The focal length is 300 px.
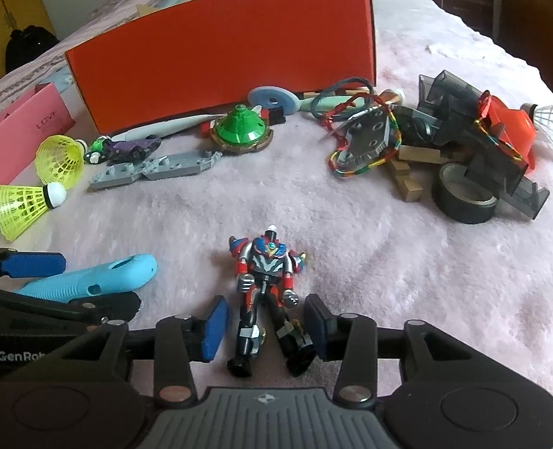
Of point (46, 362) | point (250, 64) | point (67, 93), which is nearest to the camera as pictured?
point (46, 362)

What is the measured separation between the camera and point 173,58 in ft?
0.88

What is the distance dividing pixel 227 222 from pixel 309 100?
164mm

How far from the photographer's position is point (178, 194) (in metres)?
0.23

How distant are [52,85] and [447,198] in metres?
0.56

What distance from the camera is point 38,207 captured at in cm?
25.0

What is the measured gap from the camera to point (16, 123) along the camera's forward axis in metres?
0.34

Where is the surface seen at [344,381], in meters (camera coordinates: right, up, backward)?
(0.015, -0.035, -0.061)

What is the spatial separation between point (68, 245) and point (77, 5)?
2.79m

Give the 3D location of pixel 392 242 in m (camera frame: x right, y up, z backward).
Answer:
(0.070, -0.010, -0.175)

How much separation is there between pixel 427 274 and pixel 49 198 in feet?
1.12

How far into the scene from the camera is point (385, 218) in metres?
0.19

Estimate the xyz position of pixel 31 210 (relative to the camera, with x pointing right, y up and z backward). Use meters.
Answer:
(-0.256, 0.017, -0.246)

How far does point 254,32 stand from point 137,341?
281 millimetres

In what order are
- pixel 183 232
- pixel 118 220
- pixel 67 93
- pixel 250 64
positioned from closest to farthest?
1. pixel 183 232
2. pixel 118 220
3. pixel 250 64
4. pixel 67 93

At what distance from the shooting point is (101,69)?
0.27 m

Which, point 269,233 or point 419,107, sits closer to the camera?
point 269,233

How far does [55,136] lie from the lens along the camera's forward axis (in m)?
0.26

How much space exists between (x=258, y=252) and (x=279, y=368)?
0.194 ft

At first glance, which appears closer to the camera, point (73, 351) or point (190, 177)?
point (73, 351)

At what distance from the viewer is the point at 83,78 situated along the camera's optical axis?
27.1cm

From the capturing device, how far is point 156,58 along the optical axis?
0.27 m

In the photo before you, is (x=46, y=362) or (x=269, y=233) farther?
(x=269, y=233)
